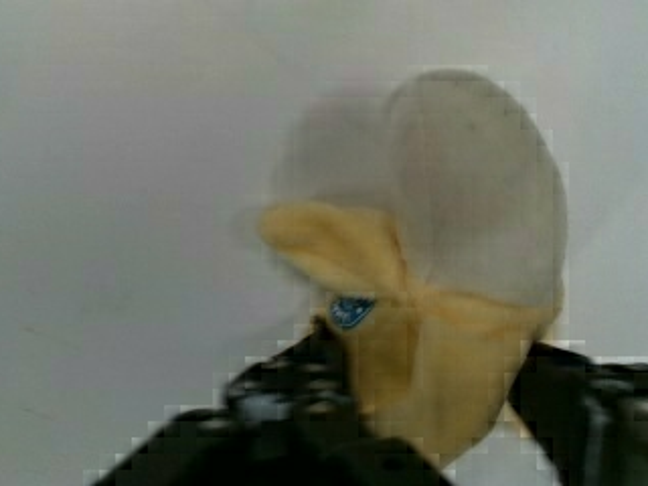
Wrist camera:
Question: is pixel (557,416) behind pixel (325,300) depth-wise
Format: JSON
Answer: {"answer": false}

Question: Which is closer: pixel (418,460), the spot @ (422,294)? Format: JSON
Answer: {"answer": "pixel (418,460)"}

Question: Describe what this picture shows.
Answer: A blurry view shows a black gripper at a soft-looking yellow and pale grey item with a small blue patch, against a plain whitish surface.

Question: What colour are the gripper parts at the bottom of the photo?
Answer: Black

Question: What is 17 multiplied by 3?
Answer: Fifty-one

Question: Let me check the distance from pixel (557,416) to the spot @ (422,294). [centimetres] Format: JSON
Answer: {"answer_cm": 4.4}

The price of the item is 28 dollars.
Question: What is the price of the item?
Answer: The price of the item is 28 dollars.

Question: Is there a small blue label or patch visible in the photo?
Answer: Yes, there is a small blue patch with pale markings.

